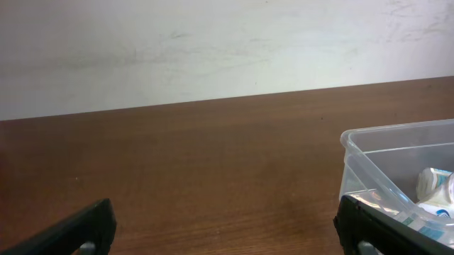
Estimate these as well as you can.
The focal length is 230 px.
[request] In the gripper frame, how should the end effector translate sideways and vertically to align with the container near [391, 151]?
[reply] right: 20.4 cm; down: 7.9 cm
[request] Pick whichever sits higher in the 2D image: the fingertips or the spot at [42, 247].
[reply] the fingertips
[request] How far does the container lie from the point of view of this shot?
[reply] 28.2 cm
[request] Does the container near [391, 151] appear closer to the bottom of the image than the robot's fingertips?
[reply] no
